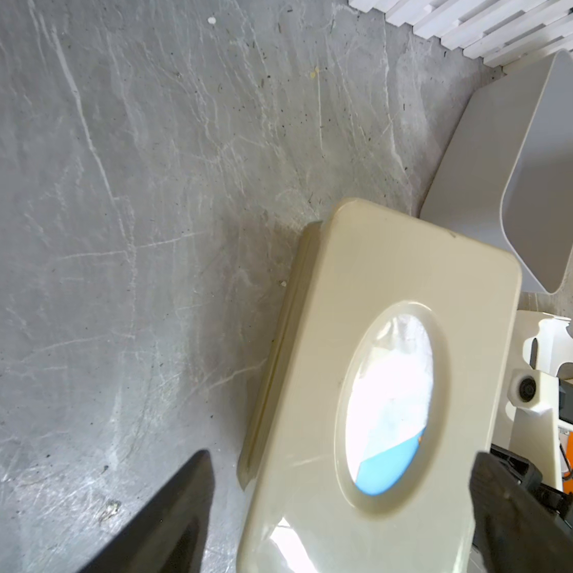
> You're trying to reach the grey bin at 531,209. Move left or right?
[A] right
[B] left
[A]
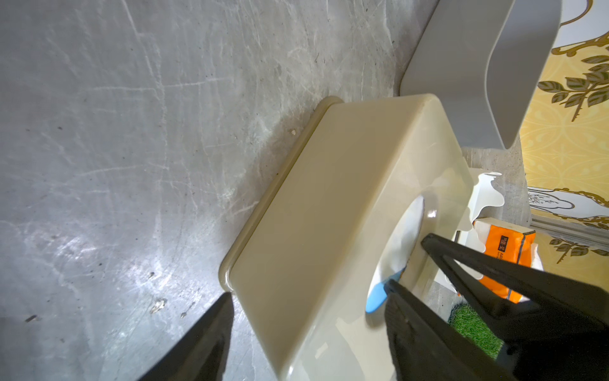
> You're trying to reach the grey bin at 485,45. Move left or right?
[A] right
[B] left
[A]
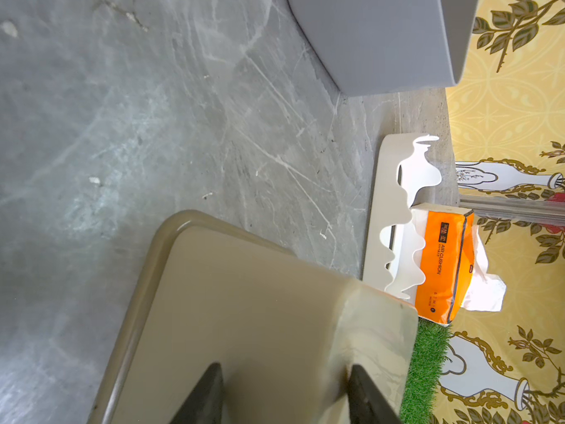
> You're trying to reach the grey bin at 385,30. Move left or right?
[A] left
[B] right
[B]
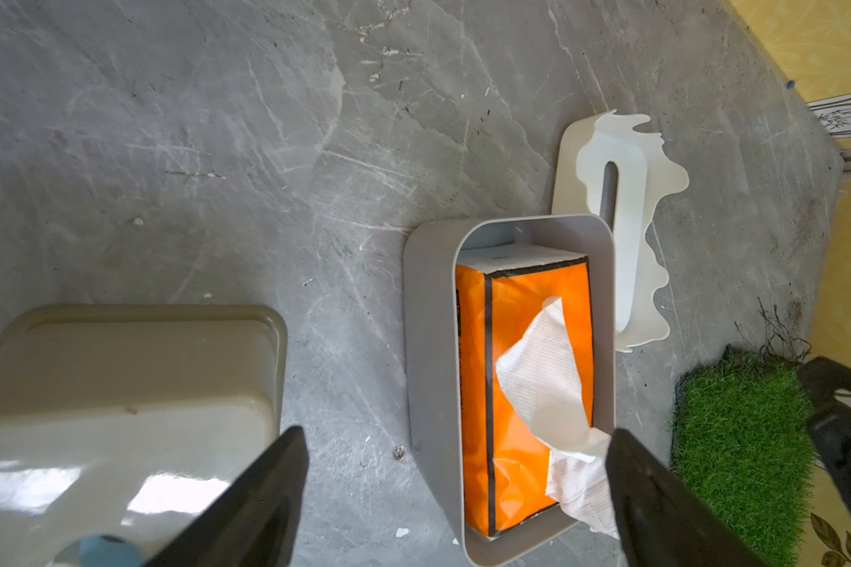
> You're trying to reach the grey bin at 579,234. Move left or right?
[A] right
[B] left
[A]
